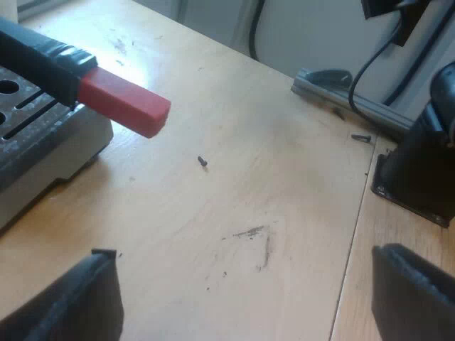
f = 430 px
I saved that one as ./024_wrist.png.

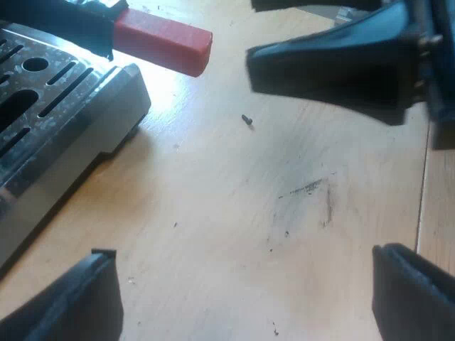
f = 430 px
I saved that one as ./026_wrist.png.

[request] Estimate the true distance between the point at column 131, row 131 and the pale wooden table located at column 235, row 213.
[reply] I get 12.3 centimeters.
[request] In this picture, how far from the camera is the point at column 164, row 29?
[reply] Somewhere near 21.6 centimeters.
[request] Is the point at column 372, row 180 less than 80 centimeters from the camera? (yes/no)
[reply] yes
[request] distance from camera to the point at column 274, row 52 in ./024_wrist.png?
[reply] Roughly 132.7 centimeters from the viewpoint.
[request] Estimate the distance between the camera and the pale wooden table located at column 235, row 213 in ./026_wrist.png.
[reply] 33.4 centimeters from the camera.
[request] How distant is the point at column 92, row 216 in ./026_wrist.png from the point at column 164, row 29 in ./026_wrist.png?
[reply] About 15.7 centimeters.
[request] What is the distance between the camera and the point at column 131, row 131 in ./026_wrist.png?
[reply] That's 38.0 centimeters.
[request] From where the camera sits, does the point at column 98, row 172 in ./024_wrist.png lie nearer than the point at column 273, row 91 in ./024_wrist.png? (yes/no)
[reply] yes
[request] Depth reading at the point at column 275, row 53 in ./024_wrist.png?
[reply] Roughly 132.8 centimeters.
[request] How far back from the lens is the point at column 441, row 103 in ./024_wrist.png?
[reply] I'd say 41.4 centimeters.
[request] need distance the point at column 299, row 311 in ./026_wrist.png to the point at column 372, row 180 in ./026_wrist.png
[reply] 15.0 centimeters
